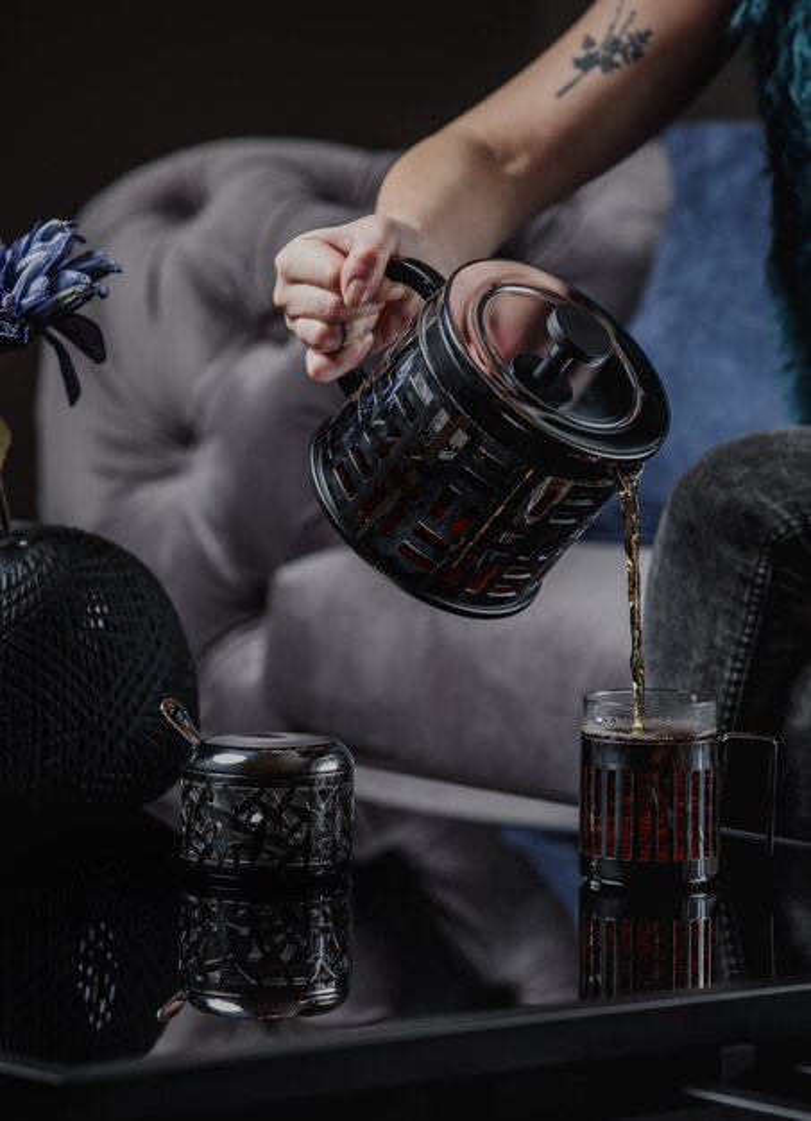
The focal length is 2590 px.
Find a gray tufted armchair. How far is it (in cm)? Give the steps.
Location: (253, 495)
Endpoints: (140, 172), (505, 790)
Span in the image = √((505 - 140)² + (790 - 172)²) = 718 px
Actual span ≈ 75.9 cm
Distance from the camera = focal length · actual span / span in the image = 2590 · 75.9 / 718 = 273.8 cm
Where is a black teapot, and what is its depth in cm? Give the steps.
Location: (486, 434)
Endpoints: (382, 570), (593, 301)
Span in the image = √((593 - 382)² + (570 - 301)²) = 342 px
Actual span ≈ 16.7 cm
Distance from the camera = focal length · actual span / span in the image = 2590 · 16.7 / 342 = 126.5 cm
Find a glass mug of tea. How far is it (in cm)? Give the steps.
Location: (657, 788)
Endpoints: (647, 887), (668, 690)
Span in the image = √((668 - 647)² + (887 - 690)²) = 198 px
Actual span ≈ 10.1 cm
Distance from the camera = focal length · actual span / span in the image = 2590 · 10.1 / 198 = 132.1 cm
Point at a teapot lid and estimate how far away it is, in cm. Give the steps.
Location: (554, 360)
Endpoints: (450, 278), (659, 444)
Span in the image = √((659 - 450)² + (444 - 278)²) = 267 px
Actual span ≈ 13.0 cm
Distance from the camera = focal length · actual span / span in the image = 2590 · 13.0 / 267 = 126.1 cm
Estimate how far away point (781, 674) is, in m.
1.61
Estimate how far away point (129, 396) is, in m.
2.89
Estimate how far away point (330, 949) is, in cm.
124.2
